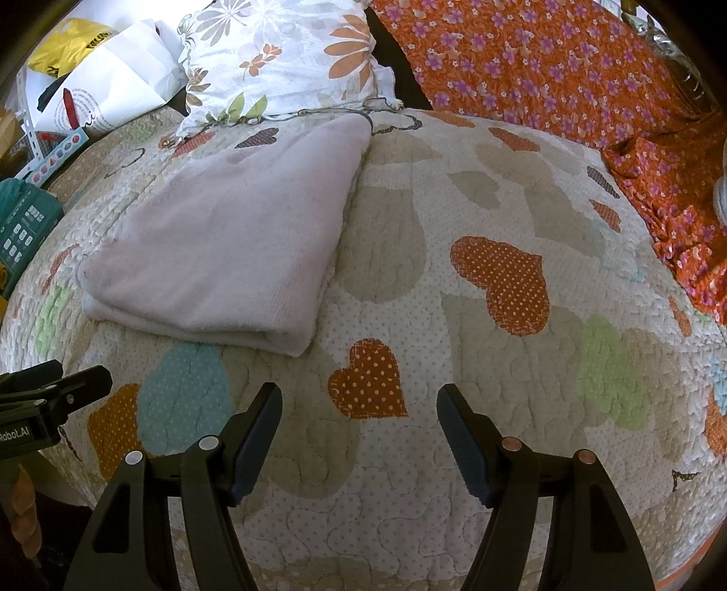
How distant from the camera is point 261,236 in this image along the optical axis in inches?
5.67

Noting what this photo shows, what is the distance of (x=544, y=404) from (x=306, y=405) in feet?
0.44

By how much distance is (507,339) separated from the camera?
156 mm

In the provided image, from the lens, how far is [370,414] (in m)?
0.13

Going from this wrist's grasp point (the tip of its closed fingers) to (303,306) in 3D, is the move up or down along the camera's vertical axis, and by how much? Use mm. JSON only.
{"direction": "up", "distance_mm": 39}

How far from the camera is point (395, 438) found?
0.12 meters

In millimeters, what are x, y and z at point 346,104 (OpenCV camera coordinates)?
(-22, -350, 374)

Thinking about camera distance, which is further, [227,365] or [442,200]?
[442,200]

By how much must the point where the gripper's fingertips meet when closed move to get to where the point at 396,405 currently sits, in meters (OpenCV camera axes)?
(0.017, 0.010, 0.005)

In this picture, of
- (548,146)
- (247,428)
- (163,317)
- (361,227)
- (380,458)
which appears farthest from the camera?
(548,146)

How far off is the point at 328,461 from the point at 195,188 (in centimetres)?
23.1

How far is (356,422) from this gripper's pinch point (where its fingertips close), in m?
0.02

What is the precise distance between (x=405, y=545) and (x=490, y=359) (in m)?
0.11

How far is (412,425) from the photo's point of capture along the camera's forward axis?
128 mm

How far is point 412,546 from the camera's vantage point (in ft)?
0.31

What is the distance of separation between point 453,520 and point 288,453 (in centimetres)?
8.6

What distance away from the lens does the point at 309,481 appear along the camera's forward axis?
11.2cm

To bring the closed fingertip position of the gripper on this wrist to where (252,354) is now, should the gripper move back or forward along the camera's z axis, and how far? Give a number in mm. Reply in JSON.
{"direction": "forward", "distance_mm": 22}

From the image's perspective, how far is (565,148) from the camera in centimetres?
33.8

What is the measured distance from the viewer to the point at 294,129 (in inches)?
13.74

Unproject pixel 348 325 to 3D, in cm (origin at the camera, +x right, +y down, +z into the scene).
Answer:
(-0.7, 0.7, 16.2)

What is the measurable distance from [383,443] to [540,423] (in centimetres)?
9.0

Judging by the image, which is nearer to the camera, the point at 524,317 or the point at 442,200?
the point at 524,317

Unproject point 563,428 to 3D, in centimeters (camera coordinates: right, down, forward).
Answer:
(11.8, 6.7, 12.0)

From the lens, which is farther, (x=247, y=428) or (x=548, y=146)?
(x=548, y=146)

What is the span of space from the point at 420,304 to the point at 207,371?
0.446ft

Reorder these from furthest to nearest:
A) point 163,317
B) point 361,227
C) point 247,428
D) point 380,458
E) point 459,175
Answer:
point 459,175, point 361,227, point 163,317, point 380,458, point 247,428
